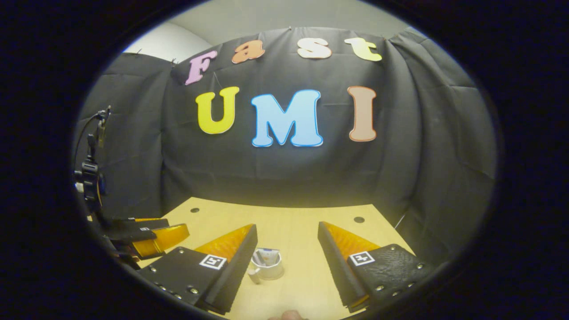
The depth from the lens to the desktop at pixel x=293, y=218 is 62.7 cm.
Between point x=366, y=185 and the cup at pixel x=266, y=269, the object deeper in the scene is point x=366, y=185.
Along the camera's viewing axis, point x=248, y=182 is 78.4 cm out.
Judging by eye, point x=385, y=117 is 55.3 cm from the camera.
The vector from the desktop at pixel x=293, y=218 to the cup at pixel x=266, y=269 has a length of 39.0 cm.
